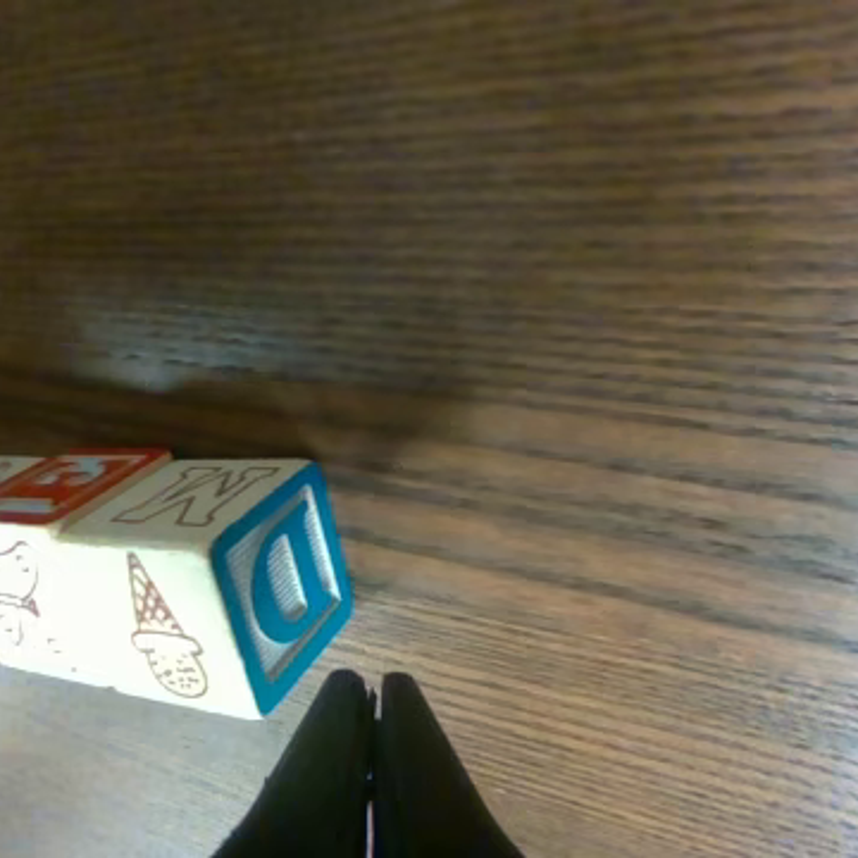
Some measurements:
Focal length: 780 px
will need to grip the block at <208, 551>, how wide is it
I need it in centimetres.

3.7

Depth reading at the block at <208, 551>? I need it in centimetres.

10.3

